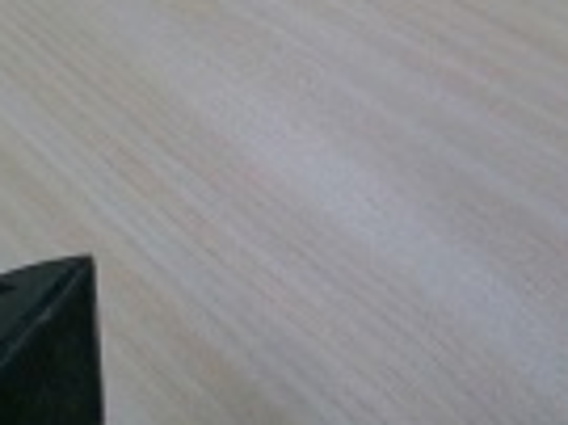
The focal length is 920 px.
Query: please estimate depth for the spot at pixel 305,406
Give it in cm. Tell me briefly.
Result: The spot at pixel 305,406 appears at a camera distance of 14.5cm.
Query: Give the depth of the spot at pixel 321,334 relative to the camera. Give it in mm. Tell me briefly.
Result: Relative to the camera, the spot at pixel 321,334 sits at a depth of 151mm.
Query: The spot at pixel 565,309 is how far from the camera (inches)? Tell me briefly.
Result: The z-distance from the camera to the spot at pixel 565,309 is 5.7in.
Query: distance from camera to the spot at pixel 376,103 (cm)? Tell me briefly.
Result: The spot at pixel 376,103 has a depth from the camera of 17.4cm.
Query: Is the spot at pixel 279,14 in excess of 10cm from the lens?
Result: Yes
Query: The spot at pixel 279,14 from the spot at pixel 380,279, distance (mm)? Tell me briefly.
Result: Between the spot at pixel 279,14 and the spot at pixel 380,279, the distance is 66mm.
